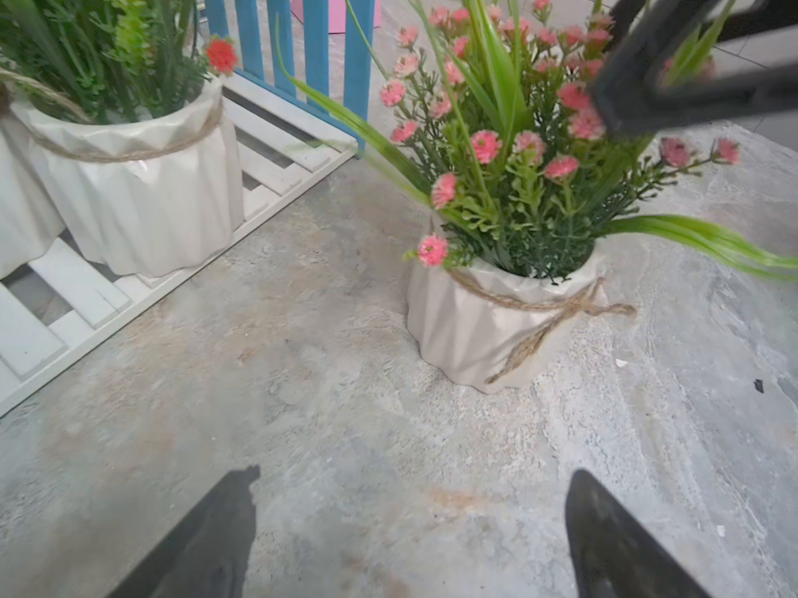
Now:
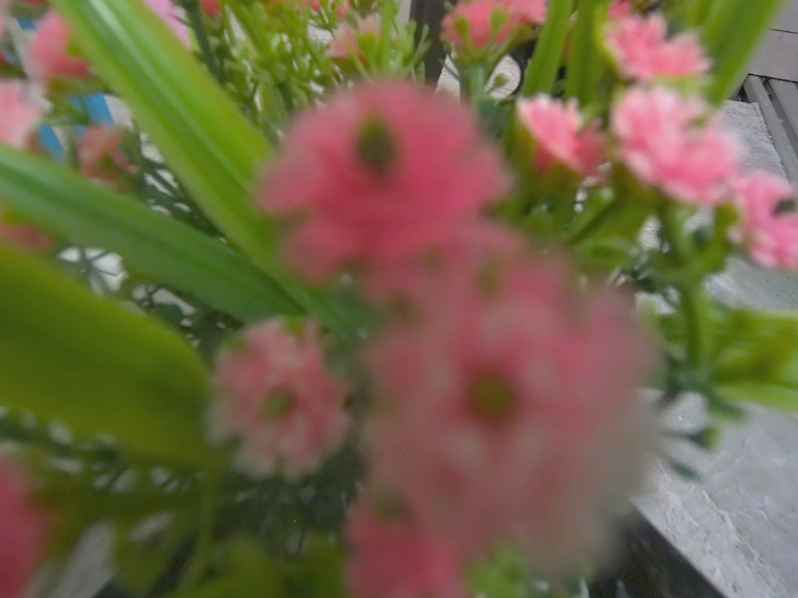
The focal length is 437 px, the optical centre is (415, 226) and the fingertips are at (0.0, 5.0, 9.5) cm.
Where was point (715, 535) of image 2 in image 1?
[671, 393]
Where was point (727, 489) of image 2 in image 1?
[689, 377]
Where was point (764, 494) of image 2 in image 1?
[713, 388]
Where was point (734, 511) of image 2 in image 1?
[689, 388]
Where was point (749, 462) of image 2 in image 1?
[710, 371]
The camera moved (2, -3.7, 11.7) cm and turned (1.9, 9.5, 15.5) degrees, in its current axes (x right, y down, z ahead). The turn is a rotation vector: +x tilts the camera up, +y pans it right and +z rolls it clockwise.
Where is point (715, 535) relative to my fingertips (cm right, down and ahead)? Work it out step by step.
In image 1: (671, 393)
Lens distortion: small
With the camera's turn undone = (671, 393) rotated by (-1.9, -9.5, -15.5) degrees = (618, 335)
Parallax in y = 335 − 535 = -200 px
Pixels from centre = 335 − 226 = 109 px
Depth = (focal length × move down − pixels from centre × move ahead) / parallax = (437 × (-3.7) − 109 × 11.7) / (-200) = (-1616.9 − 1275.3) / (-200) = -2892.2 / (-200) = 14.5 cm
Right of the camera ≈ 10.0 cm
Down from the camera ≈ 9.6 cm
Offset = (right, down, depth) − fingertips = (10.0, 9.6, 14.5) − (0.0, 5.0, 9.5) = (10.0, 4.6, 5.0) cm
Between the fingers? no
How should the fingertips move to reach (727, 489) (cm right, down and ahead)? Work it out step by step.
In image 1: (689, 377)
Lens distortion: small
With the camera's turn undone = (689, 377) rotated by (-1.9, -9.5, -15.5) degrees = (628, 315)
Parallax in y = 315 − 489 = -174 px
Pixels from centre = 315 − 226 = 89 px
Depth = (focal length × move down − pixels from centre × move ahead) / parallax = (437 × (-3.7) − 89 × 11.7) / (-174) = (-1616.9 − 1041.3) / (-174) = -2658.2 / (-174) = 15.3 cm
Right of the camera ≈ 11.0 cm
Down from the camera ≈ 8.6 cm
Offset = (right, down, depth) − fingertips = (11.0, 8.6, 15.3) − (0.0, 5.0, 9.5) = (11.0, 3.6, 5.8) cm
Between the fingers? no
